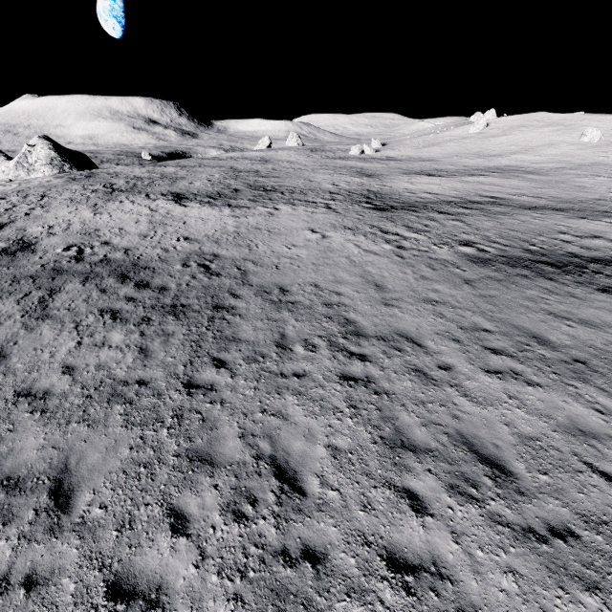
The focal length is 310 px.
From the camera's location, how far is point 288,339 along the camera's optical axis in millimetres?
9766

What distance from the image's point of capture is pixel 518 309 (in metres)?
11.6

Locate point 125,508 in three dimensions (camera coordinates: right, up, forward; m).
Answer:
(-3.16, -3.55, 5.37)

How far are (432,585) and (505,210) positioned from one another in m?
29.7

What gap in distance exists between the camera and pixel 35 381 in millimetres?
8062

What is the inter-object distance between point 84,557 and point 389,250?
54.6 feet

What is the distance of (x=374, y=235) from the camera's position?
1980 centimetres

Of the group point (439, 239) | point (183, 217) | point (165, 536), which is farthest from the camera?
point (183, 217)

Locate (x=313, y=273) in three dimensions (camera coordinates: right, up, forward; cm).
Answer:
(34, 150, 1435)

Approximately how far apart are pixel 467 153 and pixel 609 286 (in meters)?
60.6

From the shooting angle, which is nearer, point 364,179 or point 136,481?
point 136,481

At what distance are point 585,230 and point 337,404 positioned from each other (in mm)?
24432

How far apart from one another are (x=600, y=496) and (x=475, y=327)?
18.5ft

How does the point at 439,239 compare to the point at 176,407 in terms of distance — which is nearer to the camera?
the point at 176,407

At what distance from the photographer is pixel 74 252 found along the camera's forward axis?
54.2 feet

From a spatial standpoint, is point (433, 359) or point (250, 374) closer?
point (250, 374)

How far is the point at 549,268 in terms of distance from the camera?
1523 centimetres

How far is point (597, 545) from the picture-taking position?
495cm

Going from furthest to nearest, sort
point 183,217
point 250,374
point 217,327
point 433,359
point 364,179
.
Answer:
point 364,179, point 183,217, point 217,327, point 433,359, point 250,374

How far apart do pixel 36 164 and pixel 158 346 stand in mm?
56725

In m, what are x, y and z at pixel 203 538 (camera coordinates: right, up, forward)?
(-1.67, -3.79, 4.98)

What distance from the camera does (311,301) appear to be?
12.0 meters

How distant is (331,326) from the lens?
10469 mm
